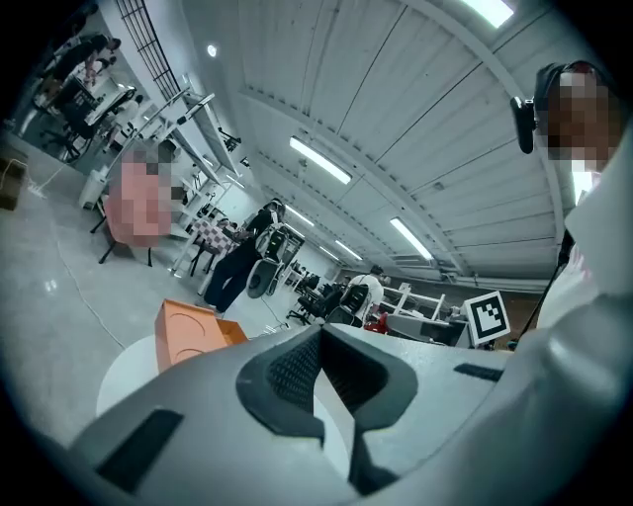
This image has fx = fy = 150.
For the spot at (279, 325) versus the box seen at (189, 334), closer to the camera is the box seen at (189, 334).
The camera's distance to the spot at (388, 294) comes out to 416 cm.
The segment joining the spot at (300, 167) and the box seen at (189, 334) has a length of 375 cm.
Seen from the camera, of the spot at (314, 239) and the spot at (300, 167) the further one is the spot at (314, 239).
The distance from the spot at (388, 294) to the spot at (314, 239) is 293 cm.
When the spot at (412, 264) and the spot at (256, 129) are compared by camera distance, the farther is the spot at (412, 264).
